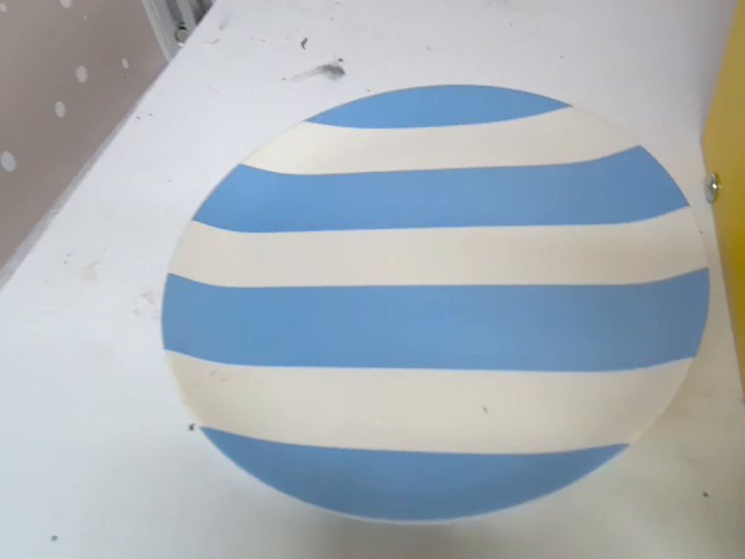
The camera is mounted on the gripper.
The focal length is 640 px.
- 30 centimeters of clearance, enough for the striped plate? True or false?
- True
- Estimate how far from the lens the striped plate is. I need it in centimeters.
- Around 23.8 centimeters.
